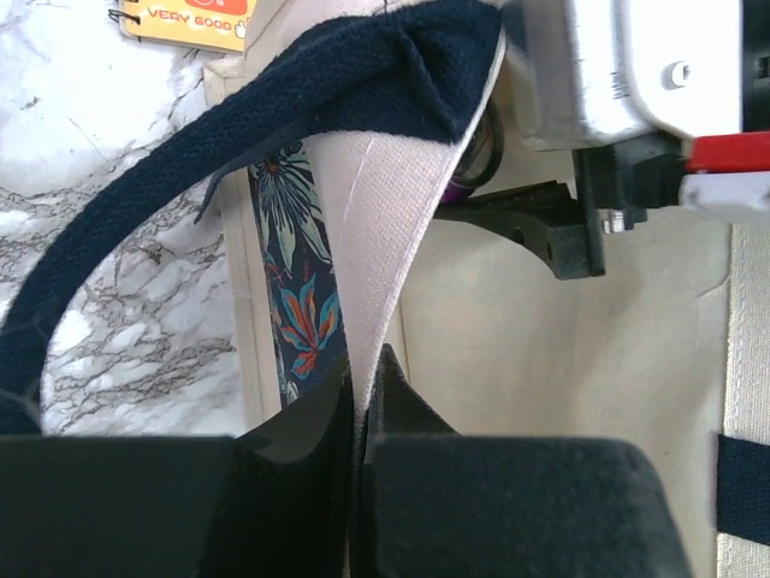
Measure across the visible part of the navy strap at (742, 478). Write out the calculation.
Real size ≈ 3.7 cm
Opposite edges: (742, 441), (742, 537)
Size in the image = 537 - 441 = 96 px
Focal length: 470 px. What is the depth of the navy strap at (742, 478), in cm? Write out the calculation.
Distance = focal length * real size / size in the image = 470 * 3.7 / 96 = 18.1 cm
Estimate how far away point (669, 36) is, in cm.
9.2
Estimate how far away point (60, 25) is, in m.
0.27
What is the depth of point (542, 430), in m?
0.26
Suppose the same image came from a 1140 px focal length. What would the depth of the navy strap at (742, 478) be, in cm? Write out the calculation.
Distance = focal length * real size / size in the image = 1140 * 3.7 / 96 = 43.9 cm
